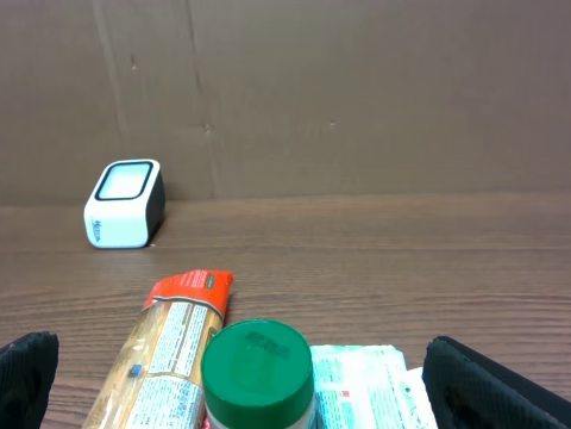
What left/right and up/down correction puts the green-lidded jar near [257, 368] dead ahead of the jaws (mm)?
right 8mm, then down 98mm
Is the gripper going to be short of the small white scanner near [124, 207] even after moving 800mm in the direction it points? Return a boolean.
false
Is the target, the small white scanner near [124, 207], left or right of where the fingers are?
left
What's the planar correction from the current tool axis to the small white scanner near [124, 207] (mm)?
left 158mm, then down 134mm
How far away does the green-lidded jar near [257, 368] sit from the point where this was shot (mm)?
216mm
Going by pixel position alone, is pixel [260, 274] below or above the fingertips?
above
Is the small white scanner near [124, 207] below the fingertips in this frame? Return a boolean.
false
